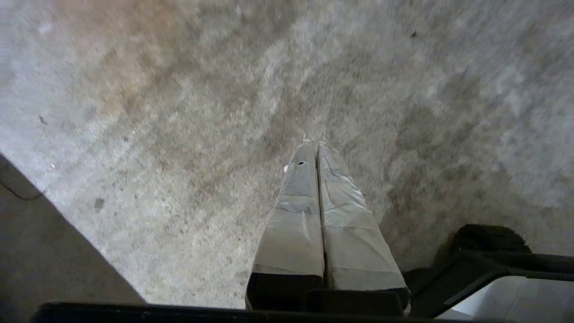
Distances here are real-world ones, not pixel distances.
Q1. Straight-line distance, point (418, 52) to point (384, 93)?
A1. About 0.10 m

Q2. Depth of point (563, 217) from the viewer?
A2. About 0.55 m

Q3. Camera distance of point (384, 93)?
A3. About 0.54 m

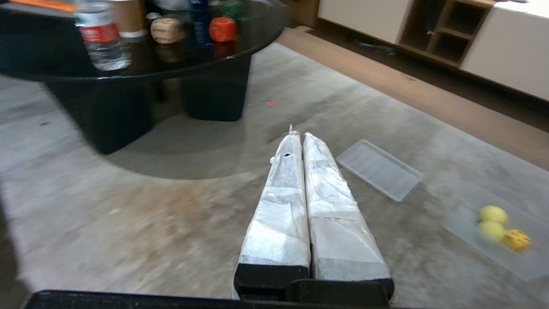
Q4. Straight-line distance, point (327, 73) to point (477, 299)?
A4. About 1.23 m

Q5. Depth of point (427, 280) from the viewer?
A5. About 0.77 m

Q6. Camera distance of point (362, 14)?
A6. About 1.79 m

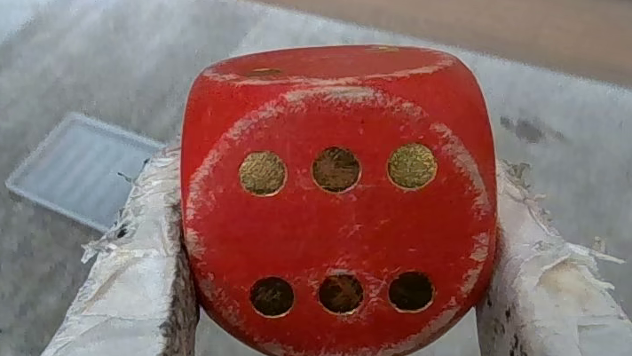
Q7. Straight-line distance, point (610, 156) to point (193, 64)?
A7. About 0.73 m

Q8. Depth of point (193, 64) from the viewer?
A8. About 1.08 m

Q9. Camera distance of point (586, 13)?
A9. About 1.14 m

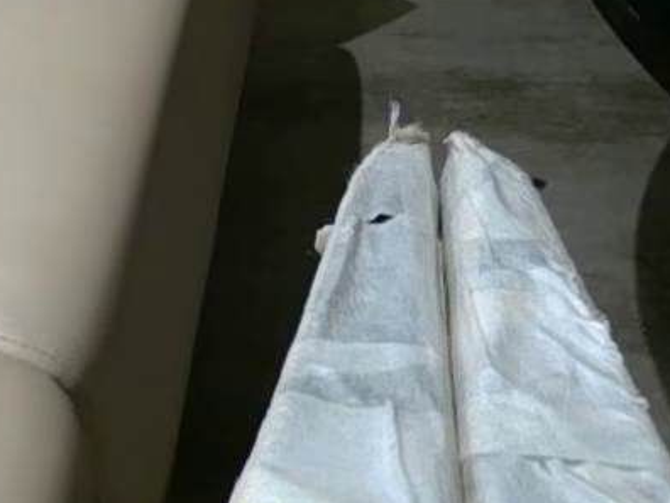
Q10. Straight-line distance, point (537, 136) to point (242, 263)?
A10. About 0.39 m

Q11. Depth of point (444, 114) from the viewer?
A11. About 1.26 m

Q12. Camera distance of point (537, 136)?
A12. About 1.25 m

